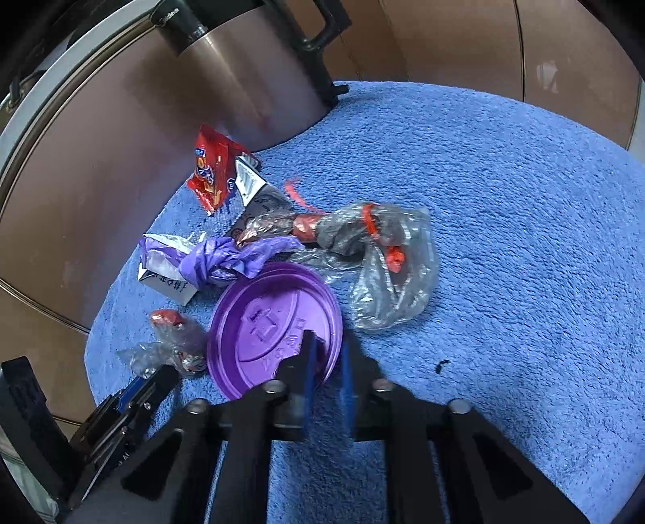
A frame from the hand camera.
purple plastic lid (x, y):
column 270, row 326
